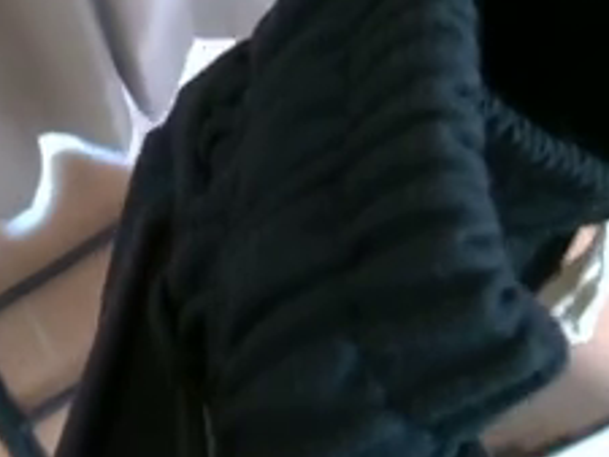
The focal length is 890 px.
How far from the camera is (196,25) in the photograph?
1.269 m

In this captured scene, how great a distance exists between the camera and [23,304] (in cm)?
122.9

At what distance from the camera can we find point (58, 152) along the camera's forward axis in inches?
50.87

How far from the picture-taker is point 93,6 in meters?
0.907

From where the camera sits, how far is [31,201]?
4.124ft

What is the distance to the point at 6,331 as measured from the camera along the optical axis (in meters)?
1.218

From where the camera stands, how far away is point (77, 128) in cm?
120.8

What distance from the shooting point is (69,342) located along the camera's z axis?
121.5cm

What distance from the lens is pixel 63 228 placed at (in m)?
1.265
